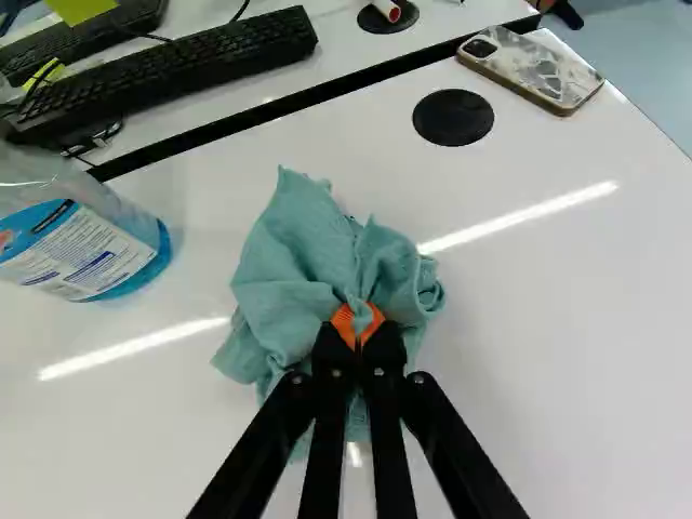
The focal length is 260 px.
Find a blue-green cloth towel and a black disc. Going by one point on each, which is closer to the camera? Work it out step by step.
Blue-green cloth towel: pixel (310, 260), depth ≈ 15.4 cm
Black disc: pixel (450, 118), depth ≈ 29.4 cm
Depths: 15.4 < 29.4
Closer to the camera: blue-green cloth towel
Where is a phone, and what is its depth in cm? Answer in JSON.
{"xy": [556, 81], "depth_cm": 28.7}
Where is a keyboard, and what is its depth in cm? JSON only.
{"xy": [125, 22], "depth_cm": 43.3}
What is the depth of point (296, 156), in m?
0.301
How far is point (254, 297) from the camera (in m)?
0.149
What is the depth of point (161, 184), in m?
0.308
